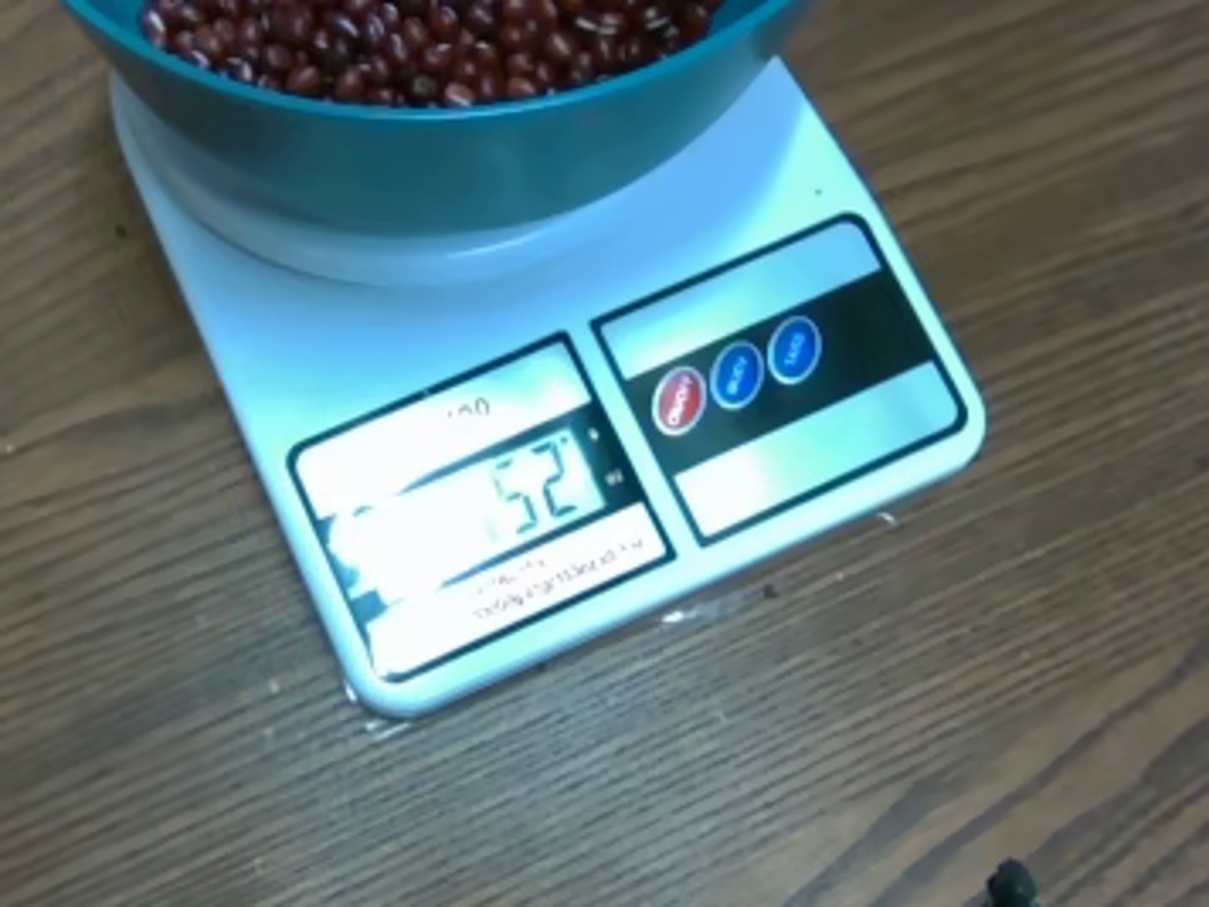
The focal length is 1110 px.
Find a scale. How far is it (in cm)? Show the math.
Pixel: (572, 405)
Edges: (240, 413), (845, 154)
Size in the image = √((845 - 240)² + (413 - 154)²) = 658 px
Actual size ≈ 15.0 cm
Distance = focal length · actual size / size in the image = 1110 · 15.0 / 658 = 25.3 cm
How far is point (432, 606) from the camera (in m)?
0.23
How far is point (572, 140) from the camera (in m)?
0.18
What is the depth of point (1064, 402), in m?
0.26
